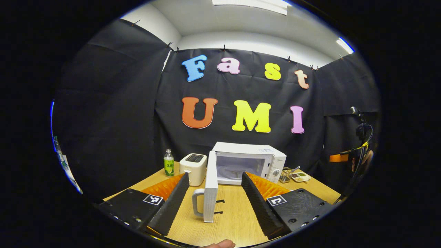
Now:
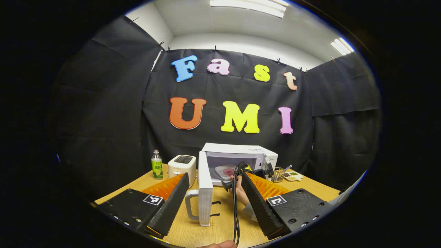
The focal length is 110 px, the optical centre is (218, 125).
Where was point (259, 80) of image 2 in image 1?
[270, 78]
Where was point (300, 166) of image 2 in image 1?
[310, 166]
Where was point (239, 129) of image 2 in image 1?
[250, 128]
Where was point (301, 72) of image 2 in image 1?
[312, 70]
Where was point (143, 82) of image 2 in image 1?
[154, 83]
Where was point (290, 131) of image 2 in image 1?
[302, 130]
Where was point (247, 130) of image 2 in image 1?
[258, 129]
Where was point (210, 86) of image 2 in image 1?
[221, 85]
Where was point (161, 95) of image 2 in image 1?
[173, 95]
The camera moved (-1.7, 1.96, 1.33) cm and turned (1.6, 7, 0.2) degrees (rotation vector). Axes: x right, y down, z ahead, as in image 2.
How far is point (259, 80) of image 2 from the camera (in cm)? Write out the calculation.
Match in image 1: (270, 78)
Lens distortion: too large to triangulate
Depth ≈ 98.5 cm
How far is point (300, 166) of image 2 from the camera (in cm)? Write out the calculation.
Match in image 1: (310, 166)
Lens distortion: too large to triangulate
Depth ≈ 92.8 cm
